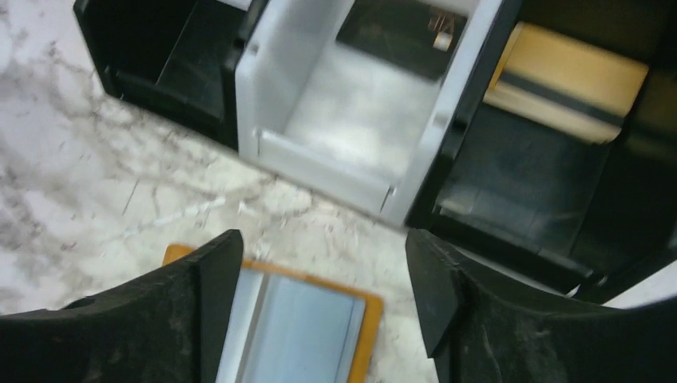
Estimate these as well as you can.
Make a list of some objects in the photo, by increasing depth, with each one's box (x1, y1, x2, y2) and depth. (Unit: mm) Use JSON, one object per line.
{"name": "yellow box", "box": [485, 23, 648, 142], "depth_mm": 236}
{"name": "black bin", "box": [408, 0, 677, 302], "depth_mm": 236}
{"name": "black bin", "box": [74, 0, 246, 150], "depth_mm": 278}

